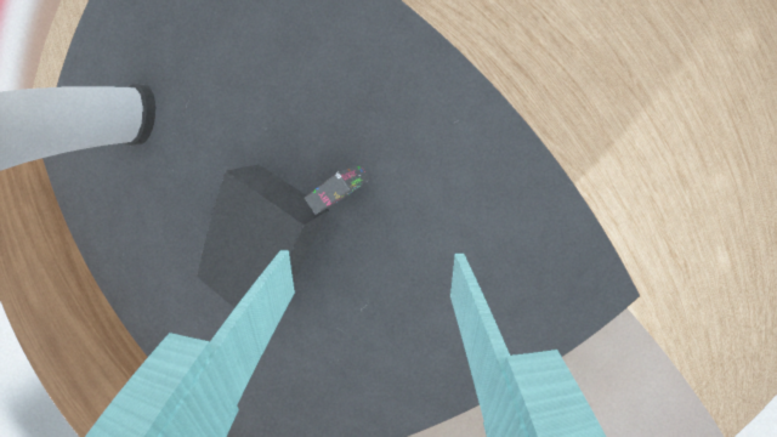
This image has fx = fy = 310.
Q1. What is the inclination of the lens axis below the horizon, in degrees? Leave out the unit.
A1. 72

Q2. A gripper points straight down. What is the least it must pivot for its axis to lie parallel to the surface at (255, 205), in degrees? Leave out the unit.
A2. 90

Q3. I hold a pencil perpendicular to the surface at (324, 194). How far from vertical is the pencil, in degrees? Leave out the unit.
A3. 0

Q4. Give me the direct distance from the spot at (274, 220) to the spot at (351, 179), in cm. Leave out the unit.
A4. 7.5

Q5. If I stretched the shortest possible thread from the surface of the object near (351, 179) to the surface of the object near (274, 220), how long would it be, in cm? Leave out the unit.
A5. 1.6

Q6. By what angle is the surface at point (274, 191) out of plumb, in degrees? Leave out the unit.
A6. 0

